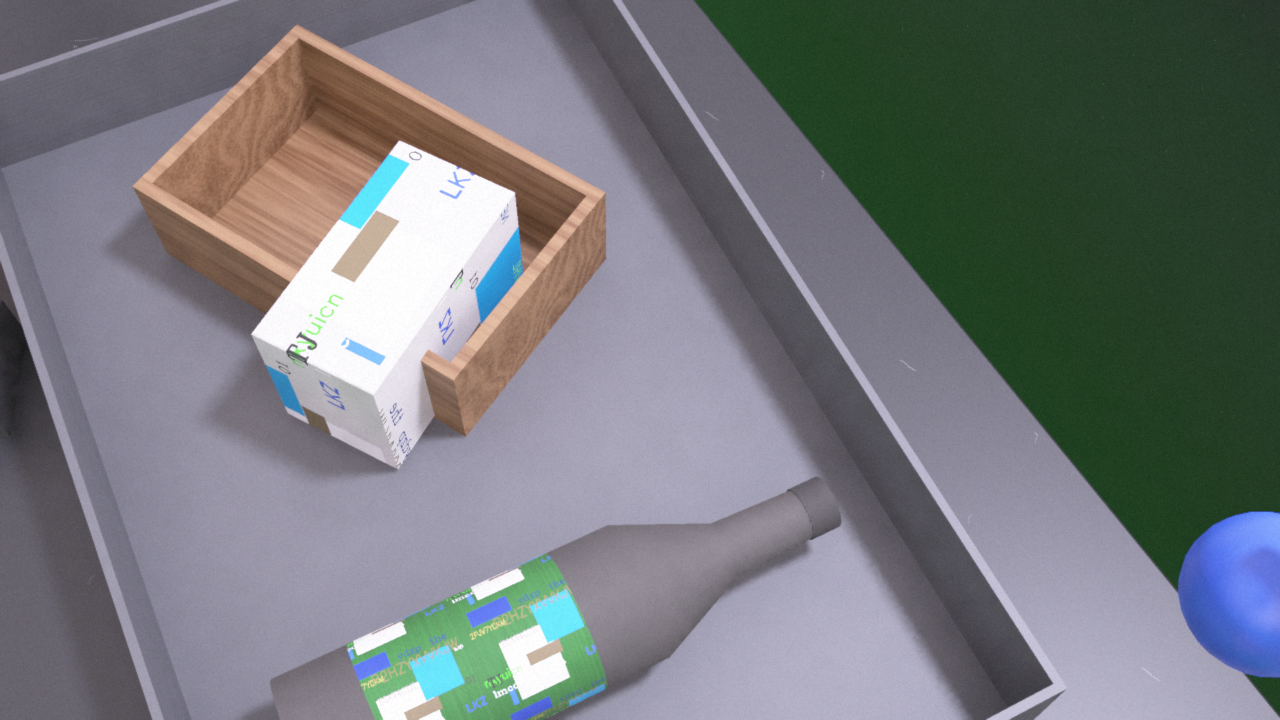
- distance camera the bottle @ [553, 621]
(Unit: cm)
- roughly 67.9 centimetres
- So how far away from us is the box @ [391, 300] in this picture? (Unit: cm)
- roughly 73.9 centimetres
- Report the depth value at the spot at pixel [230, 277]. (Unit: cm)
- roughly 83.1 centimetres
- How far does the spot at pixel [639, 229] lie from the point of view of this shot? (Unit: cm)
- roughly 88.1 centimetres
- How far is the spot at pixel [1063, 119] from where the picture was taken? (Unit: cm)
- roughly 103.0 centimetres
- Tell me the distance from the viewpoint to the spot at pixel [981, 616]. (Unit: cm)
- roughly 72.2 centimetres
